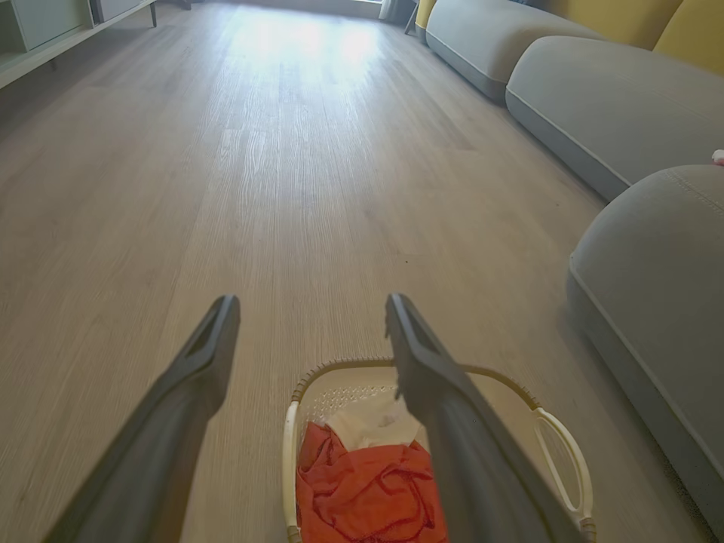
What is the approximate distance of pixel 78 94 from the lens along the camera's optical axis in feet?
3.936

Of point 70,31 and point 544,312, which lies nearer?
point 544,312

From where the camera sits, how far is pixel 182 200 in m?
0.865

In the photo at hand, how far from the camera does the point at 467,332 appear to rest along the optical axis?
28.57 inches

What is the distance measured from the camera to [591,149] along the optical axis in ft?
3.967

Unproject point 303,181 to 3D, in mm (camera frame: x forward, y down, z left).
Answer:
(1024, -257, 169)

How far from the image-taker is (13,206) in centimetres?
73.8

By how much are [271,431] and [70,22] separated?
4.910 ft

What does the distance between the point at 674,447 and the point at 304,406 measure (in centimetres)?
53.2

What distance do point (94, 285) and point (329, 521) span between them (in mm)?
575

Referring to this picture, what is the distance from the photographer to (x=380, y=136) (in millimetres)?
1334

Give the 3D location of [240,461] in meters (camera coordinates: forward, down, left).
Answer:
(0.485, 0.257, 0.165)

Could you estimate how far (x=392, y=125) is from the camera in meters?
1.427

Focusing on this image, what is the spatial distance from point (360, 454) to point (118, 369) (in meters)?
0.394

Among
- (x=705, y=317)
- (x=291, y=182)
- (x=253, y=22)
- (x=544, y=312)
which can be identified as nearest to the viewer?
(x=705, y=317)

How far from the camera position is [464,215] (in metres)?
1.034

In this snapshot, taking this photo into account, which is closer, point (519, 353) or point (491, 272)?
point (519, 353)
